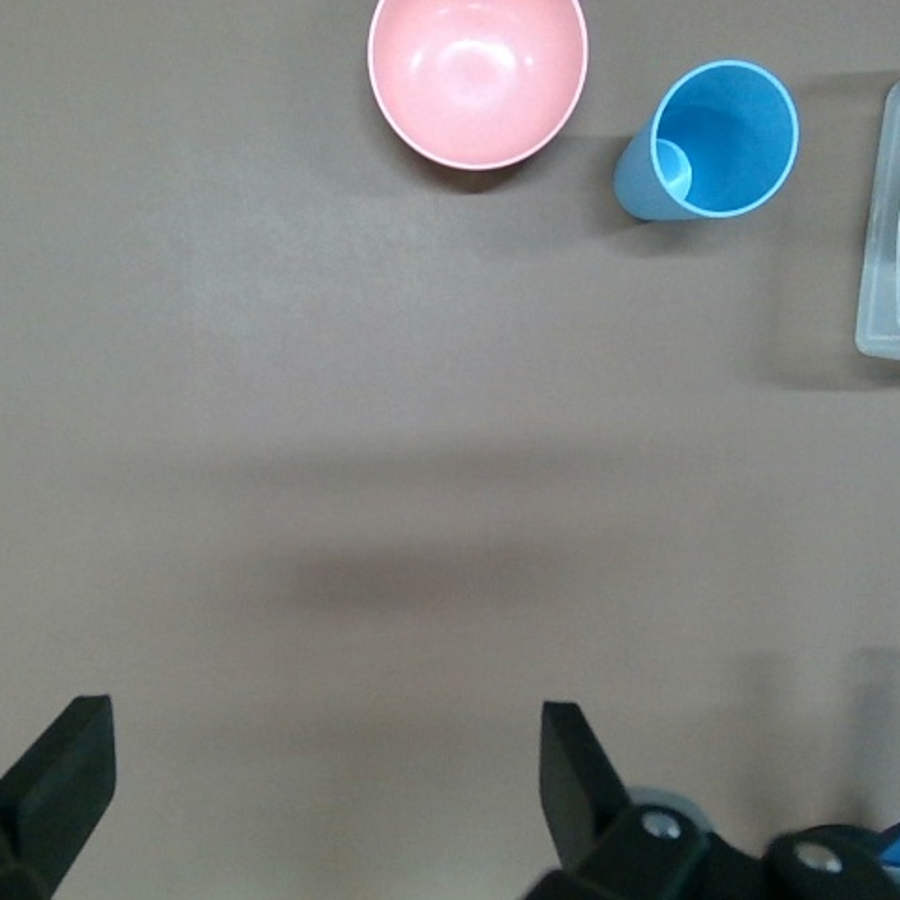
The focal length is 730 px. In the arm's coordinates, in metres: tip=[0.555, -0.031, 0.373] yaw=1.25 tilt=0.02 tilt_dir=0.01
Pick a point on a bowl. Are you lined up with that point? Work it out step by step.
Bowl: at (479, 79)
Where the gripper would land: (358, 466)
Gap right in the picture ≈ 0.085 m
Gap up in the picture ≈ 0.261 m
Picture right, in the arm's axes = (cos(yaw), sin(yaw)) = (cos(1.25), sin(1.25)) = (0.315, 0.949)
Picture up, in the arm's axes = (-sin(yaw), cos(yaw)) = (-0.949, 0.315)
Move = gap right · picture right + gap up · picture up = 0.085 · (0.315, 0.949) + 0.261 · (-0.949, 0.315) = (-0.221, 0.163) m
New position = tip + move = (0.555, -0.031) + (-0.221, 0.163) = (0.334, 0.132) m
Distance to move = √((-0.221)² + 0.163²) = 0.275 m
Lined up (within 0.02 m)? 0.275 ≥ 0.02, so no
